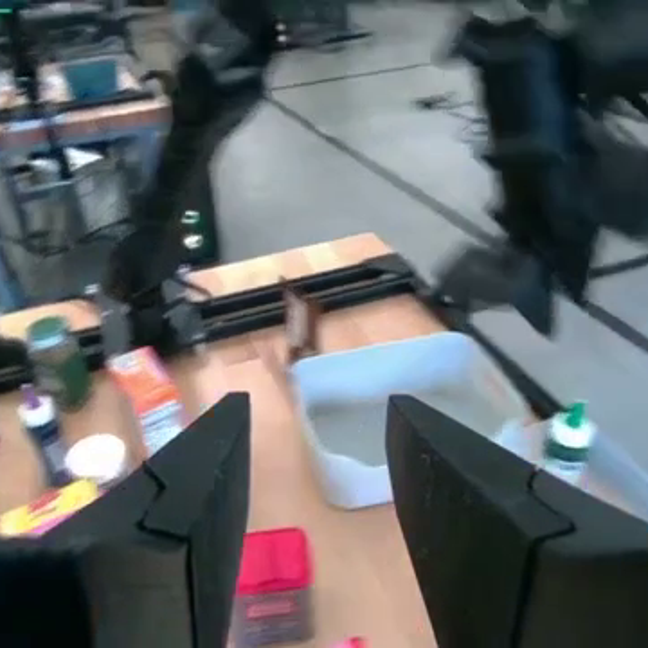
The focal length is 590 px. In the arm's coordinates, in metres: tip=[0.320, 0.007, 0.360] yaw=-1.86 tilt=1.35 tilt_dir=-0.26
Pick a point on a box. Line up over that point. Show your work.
Box: at (274, 582)
Spot straight below the gripper: below the image
Error right in the image ≈ -0.037 m
Error up in the image ≈ 0.157 m
Image right, in the arm's axes = (cos(yaw), sin(yaw)) = (cos(-1.86), sin(-1.86)) = (-0.285, -0.958)
Image up, in the arm's axes = (-sin(yaw), cos(yaw)) = (0.958, -0.285)
Move = error right * image right + error up * image up = -0.037 * (-0.285, -0.958) + 0.157 * (0.958, -0.285) = (0.161, -0.009) m
New position = tip + move = (0.320, 0.007) + (0.161, -0.009) = (0.481, -0.002) m
Length of the move = sqrt(0.161^2 + (-0.009)^2) = 0.161 m
Lined up before moving (within 0.02 m)? 0.161 >= 0.02, so no
